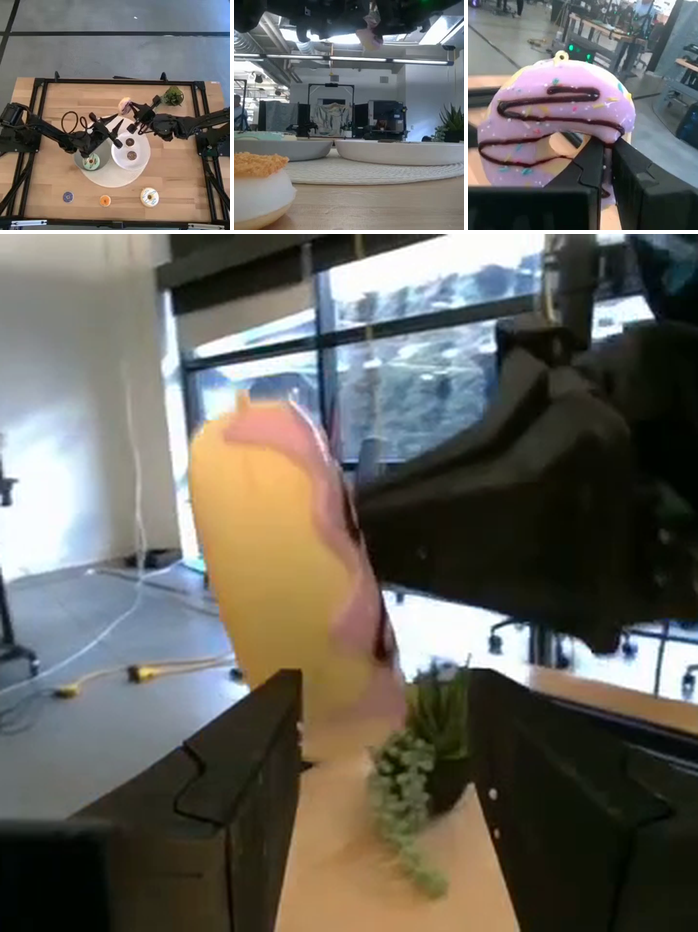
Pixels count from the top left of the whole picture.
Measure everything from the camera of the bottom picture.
- Distance from the jaw tips to the pink donut located at (280, 564) along the approach axis?
- 1.6cm
- Do I correct left or right to get aligned with the pink donut located at (280, 564)?
- Left
- Operator here: in the gripper camera, should I jog up or down to aim at the pink donut located at (280, 564)?
- Up
